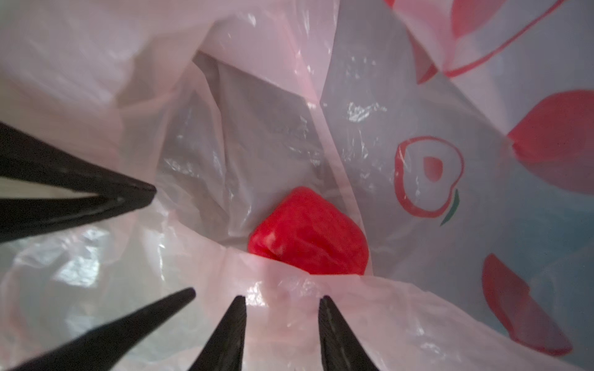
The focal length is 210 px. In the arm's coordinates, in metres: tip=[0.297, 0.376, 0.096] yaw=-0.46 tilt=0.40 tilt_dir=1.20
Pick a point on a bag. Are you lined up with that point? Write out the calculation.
Bag: at (421, 110)
Where the gripper would land: (294, 246)
Gap right in the picture ≈ 0.102 m
Gap up in the picture ≈ 0.105 m
Picture right, in the arm's axes = (cos(yaw), sin(yaw)) = (cos(-0.46), sin(-0.46)) = (0.896, -0.444)
Picture up, in the arm's axes = (-sin(yaw), cos(yaw)) = (0.444, 0.896)
Move = gap right * picture right + gap up * picture up = 0.102 * (0.896, -0.444) + 0.105 * (0.444, 0.896) = (0.138, 0.049) m
Target = tip + move = (0.297, 0.376) + (0.138, 0.049) = (0.435, 0.425) m
Distance to move = sqrt(0.138^2 + 0.049^2) = 0.146 m
Lined up (within 0.02 m)? 0.146 >= 0.02, so no
